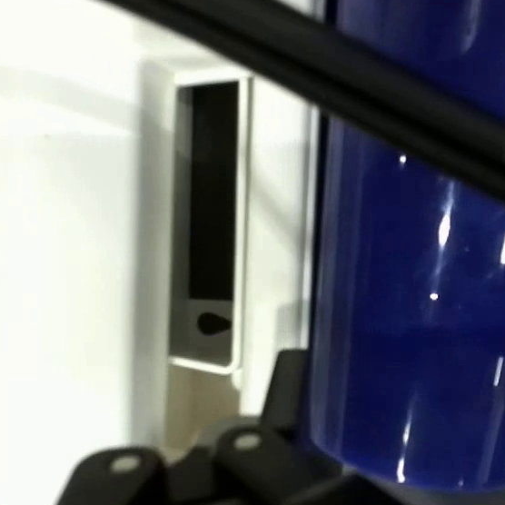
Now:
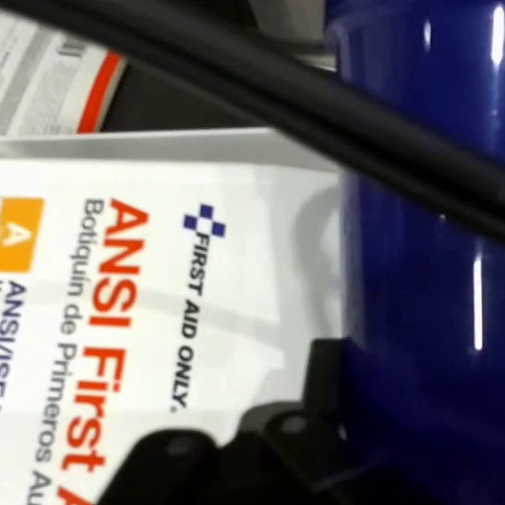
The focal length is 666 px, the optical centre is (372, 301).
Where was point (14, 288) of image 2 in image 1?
out of view
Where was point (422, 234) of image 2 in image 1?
moved
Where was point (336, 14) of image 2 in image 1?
out of view
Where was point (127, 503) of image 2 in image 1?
on the gripper
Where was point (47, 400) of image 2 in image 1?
out of view
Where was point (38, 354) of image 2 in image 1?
out of view
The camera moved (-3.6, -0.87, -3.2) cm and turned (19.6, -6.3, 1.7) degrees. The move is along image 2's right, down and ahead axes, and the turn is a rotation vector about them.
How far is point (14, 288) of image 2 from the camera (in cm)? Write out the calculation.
Match in image 1: out of view, so can't triangulate
Depth by eye ≈ 21.6 cm
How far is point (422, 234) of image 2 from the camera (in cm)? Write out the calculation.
Match in image 1: it moved, so can't triangulate
Depth by eye ≈ 12.0 cm
